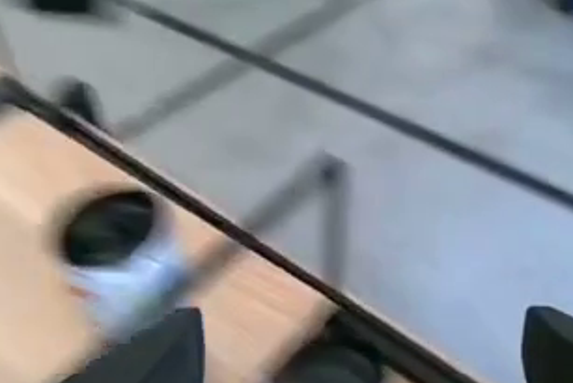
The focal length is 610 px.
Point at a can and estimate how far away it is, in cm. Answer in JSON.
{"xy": [120, 251], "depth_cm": 27.7}
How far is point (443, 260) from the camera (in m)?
1.63
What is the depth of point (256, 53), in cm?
247.0
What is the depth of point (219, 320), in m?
0.44
